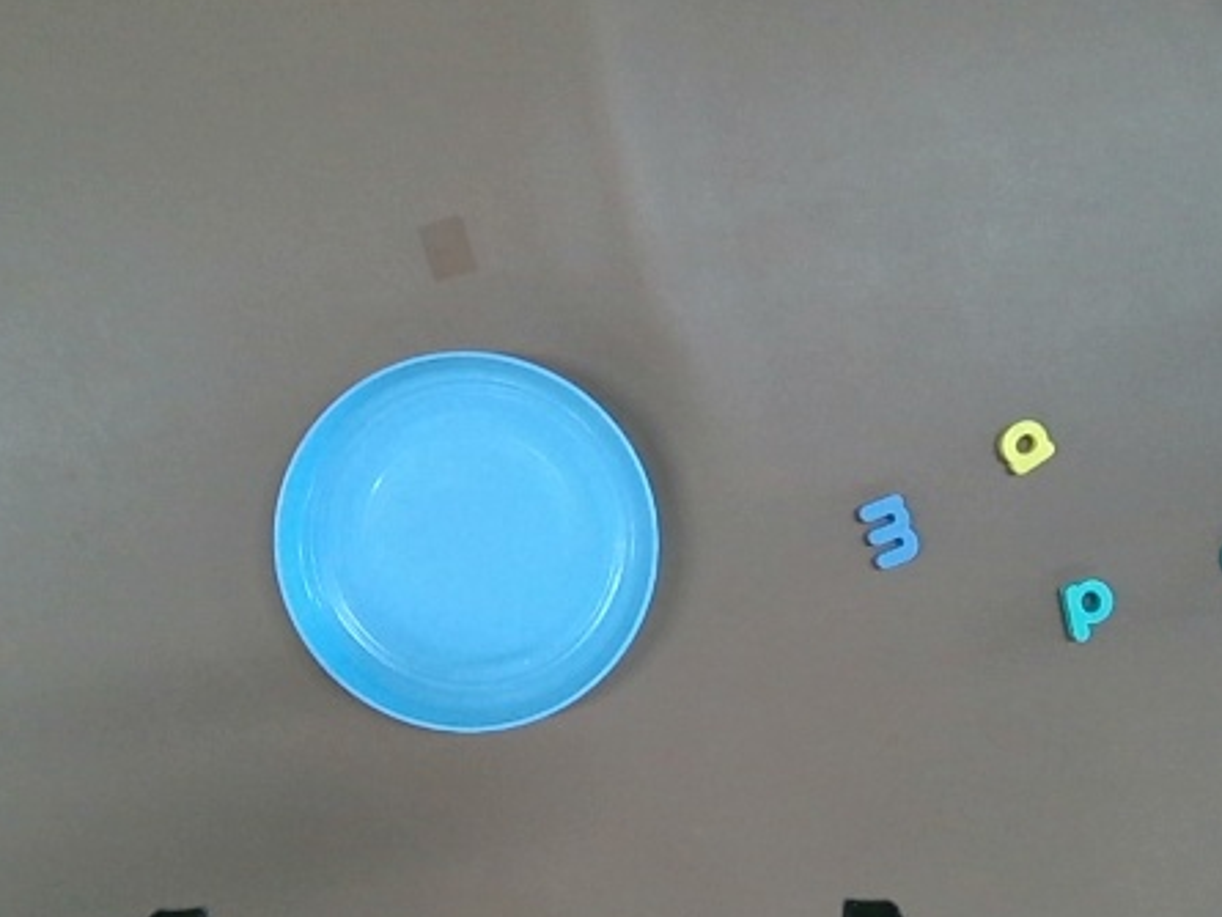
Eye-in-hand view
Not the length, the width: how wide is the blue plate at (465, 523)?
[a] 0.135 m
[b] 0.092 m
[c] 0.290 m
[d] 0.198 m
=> d
